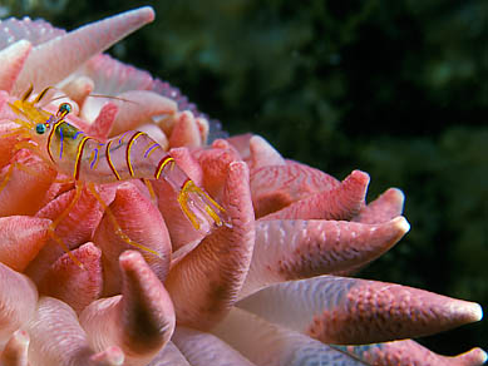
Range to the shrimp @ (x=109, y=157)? About 0.092 meters from the camera.
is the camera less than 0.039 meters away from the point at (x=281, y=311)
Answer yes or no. no
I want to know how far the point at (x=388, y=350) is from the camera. Depth: 0.092 meters.
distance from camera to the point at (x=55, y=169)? Somewhere near 0.094 meters.
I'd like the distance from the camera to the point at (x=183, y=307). Maybe 0.087 meters.
